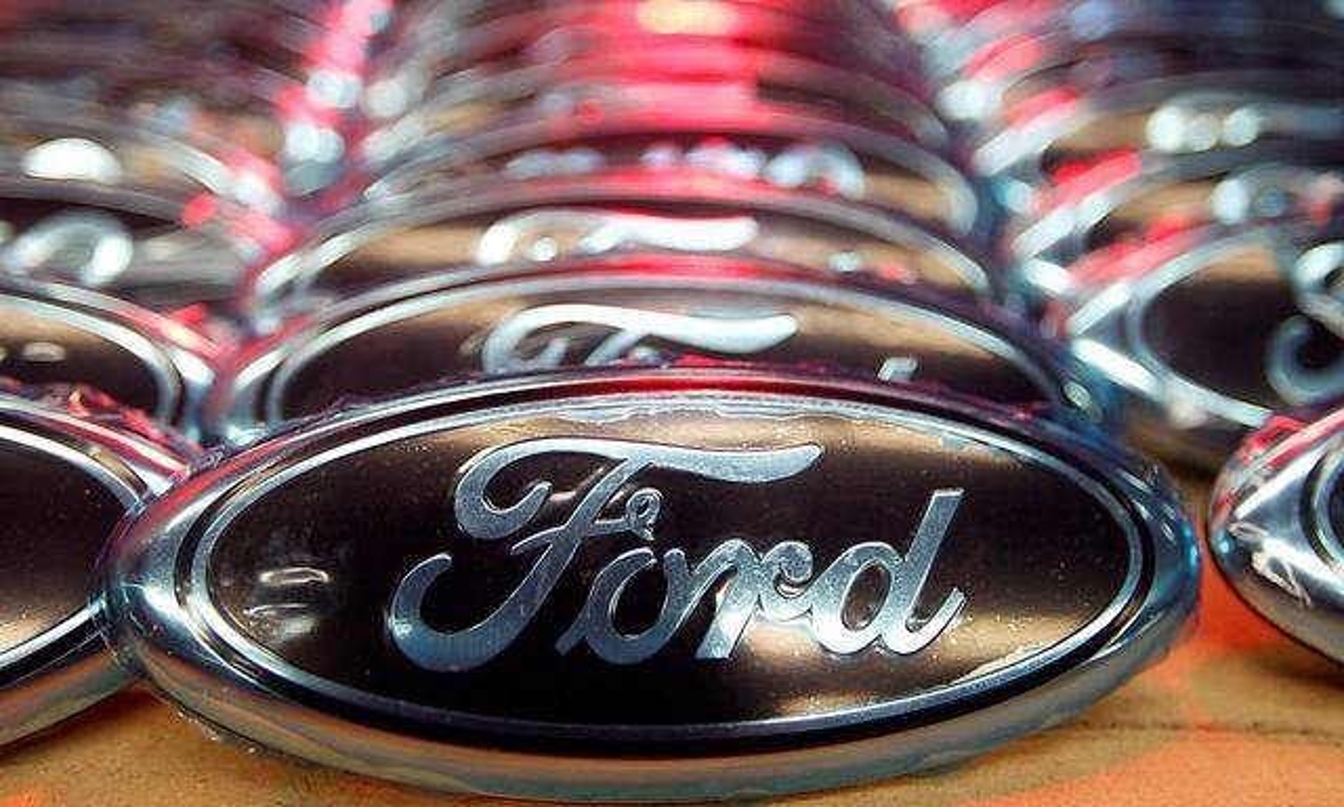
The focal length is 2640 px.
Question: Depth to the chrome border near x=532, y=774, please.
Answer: about 34.6 cm

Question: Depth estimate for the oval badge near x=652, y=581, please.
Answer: about 36.2 cm

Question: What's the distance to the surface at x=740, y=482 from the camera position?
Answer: about 37.0 cm

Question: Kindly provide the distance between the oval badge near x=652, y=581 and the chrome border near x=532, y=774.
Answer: about 3.3 cm

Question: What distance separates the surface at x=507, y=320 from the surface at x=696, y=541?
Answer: about 9.6 cm

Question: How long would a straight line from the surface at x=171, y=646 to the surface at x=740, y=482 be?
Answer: about 8.2 cm

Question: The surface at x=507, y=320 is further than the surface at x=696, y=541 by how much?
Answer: about 8.4 cm

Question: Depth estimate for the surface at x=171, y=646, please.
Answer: about 34.9 cm

